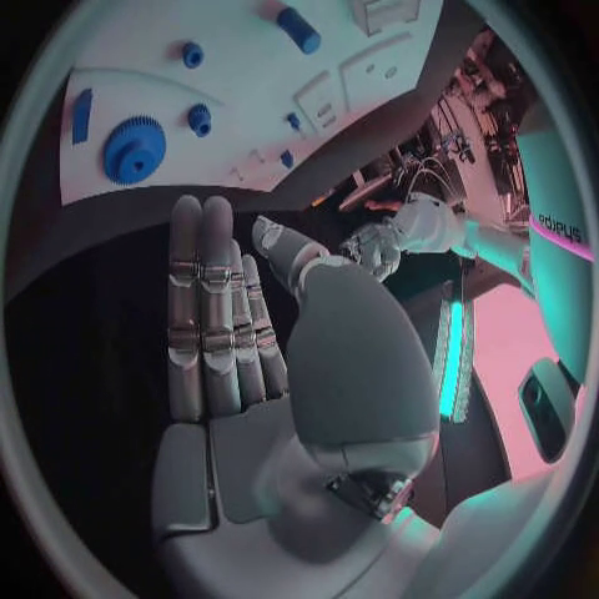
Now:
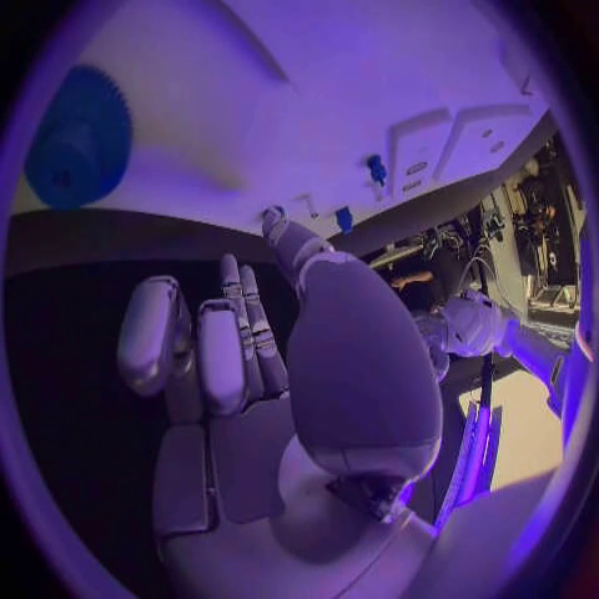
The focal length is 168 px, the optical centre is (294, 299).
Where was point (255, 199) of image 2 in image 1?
[223, 161]
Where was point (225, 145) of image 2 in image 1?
[203, 137]
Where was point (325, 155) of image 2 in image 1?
[257, 124]
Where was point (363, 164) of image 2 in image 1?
[285, 119]
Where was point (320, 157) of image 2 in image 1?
[255, 127]
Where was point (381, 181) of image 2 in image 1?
[297, 127]
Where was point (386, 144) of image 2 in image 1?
[294, 104]
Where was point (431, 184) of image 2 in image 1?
[348, 116]
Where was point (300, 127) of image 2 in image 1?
[239, 117]
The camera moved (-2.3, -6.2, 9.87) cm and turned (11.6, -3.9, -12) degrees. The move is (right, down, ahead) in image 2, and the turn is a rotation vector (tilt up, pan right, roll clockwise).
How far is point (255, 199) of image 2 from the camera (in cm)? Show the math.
Same point in image 1: (223, 161)
Lens distortion: too large to triangulate
Depth: about 13.4 cm
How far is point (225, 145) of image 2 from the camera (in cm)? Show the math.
Same point in image 1: (203, 137)
Lens distortion: too large to triangulate
Depth: about 7.6 cm
